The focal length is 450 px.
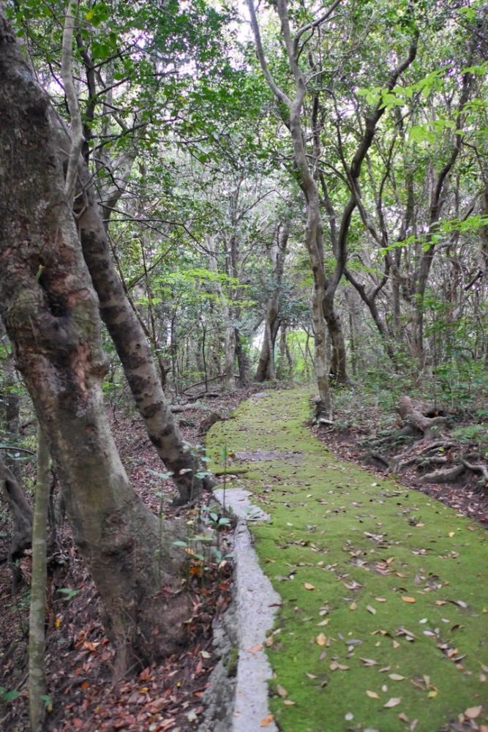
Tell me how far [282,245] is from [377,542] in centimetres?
1578

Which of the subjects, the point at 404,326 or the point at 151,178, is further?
the point at 404,326

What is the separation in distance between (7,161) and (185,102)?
411 centimetres

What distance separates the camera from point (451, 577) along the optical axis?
3.43 m

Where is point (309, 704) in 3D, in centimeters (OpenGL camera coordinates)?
(34, -175, -232)

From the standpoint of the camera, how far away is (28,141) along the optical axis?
9.03ft

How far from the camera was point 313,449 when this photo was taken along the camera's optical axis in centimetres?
803

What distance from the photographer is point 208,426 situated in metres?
10.7

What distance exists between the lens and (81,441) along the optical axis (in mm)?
2900

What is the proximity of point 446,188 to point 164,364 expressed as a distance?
9668mm

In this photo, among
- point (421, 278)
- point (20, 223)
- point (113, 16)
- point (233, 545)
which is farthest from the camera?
point (421, 278)

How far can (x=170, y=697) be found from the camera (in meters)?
2.78

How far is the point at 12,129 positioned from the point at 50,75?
533 cm

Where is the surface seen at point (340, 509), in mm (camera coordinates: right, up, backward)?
(1057, -1566, -4906)

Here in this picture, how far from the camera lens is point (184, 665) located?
301 centimetres

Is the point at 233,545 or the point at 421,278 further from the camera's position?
the point at 421,278

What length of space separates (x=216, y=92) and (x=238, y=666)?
24.6 ft

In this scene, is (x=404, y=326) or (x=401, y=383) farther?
(x=404, y=326)

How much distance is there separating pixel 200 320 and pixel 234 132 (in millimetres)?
8546

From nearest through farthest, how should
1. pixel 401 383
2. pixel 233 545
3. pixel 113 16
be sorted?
pixel 233 545 → pixel 113 16 → pixel 401 383

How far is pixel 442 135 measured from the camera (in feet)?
33.4

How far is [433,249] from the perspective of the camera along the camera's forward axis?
417 inches

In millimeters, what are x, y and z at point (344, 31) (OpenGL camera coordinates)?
(2213, 7320, -9820)
